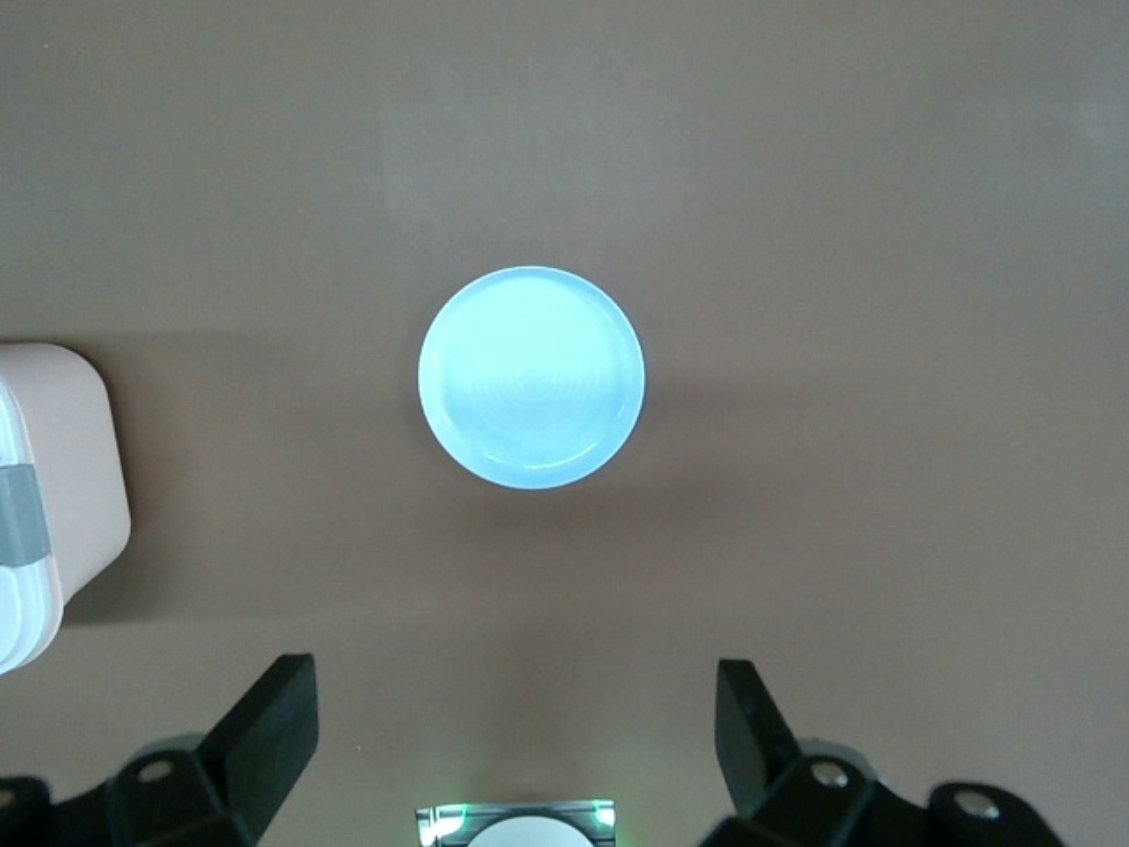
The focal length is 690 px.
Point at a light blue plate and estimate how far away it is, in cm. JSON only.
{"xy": [531, 360], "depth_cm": 56.7}
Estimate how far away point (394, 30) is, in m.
0.511
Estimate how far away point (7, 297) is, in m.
0.547
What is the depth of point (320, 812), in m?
0.671
